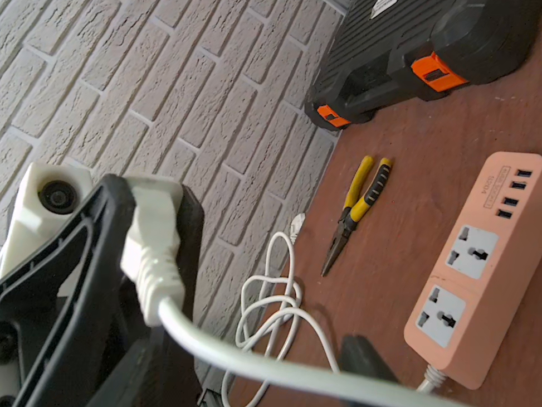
How far would the fingers have to move in a straight line to touch the peach-orange power strip, in cm?
23.3 cm
